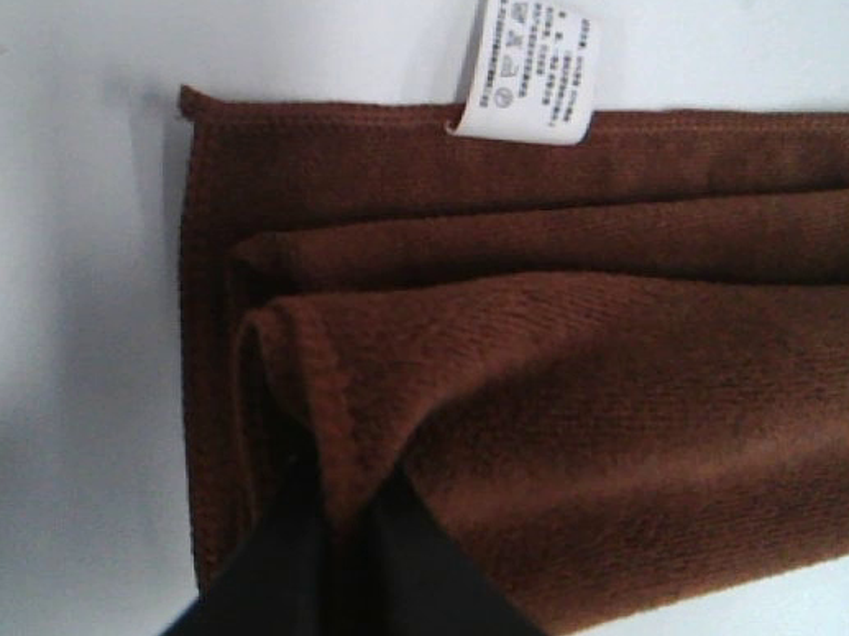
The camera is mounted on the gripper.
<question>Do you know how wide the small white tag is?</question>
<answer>It's about 2.6 centimetres across.</answer>
